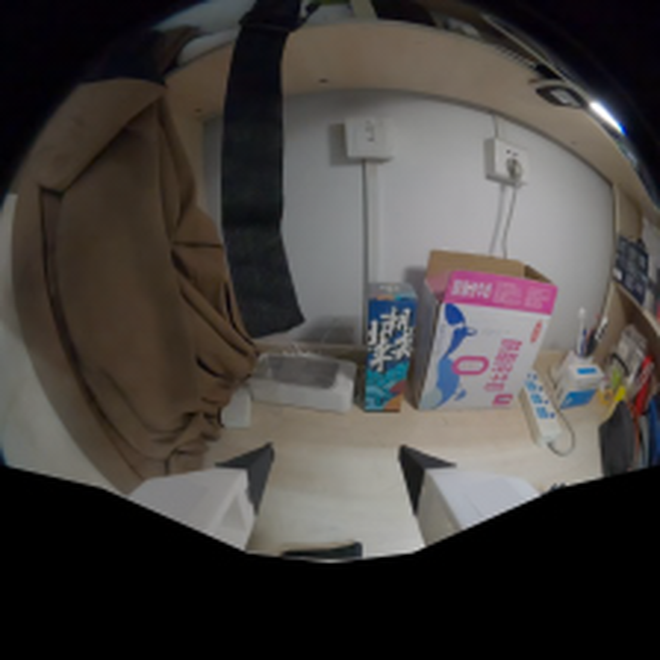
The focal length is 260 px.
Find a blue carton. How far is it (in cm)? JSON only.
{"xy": [393, 307], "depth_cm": 35.5}
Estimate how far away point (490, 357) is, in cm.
37.8
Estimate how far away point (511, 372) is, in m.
0.386
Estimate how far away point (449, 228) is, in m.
0.455
